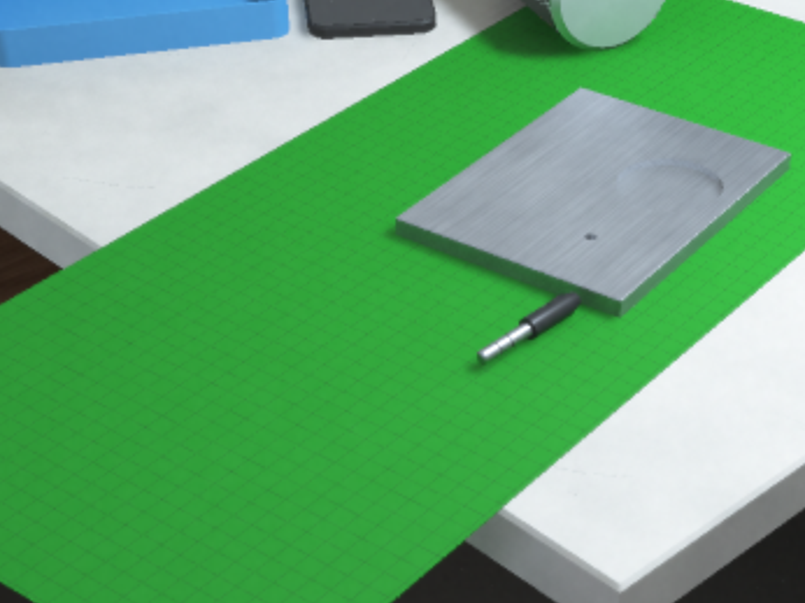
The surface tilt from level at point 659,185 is 0 degrees.
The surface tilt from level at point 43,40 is 89 degrees.
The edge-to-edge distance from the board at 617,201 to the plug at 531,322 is 0.5 cm.
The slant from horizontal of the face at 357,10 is 0 degrees.
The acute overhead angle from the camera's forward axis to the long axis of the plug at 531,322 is 46 degrees.
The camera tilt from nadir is 57 degrees.
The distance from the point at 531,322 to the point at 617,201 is 11.2 cm.
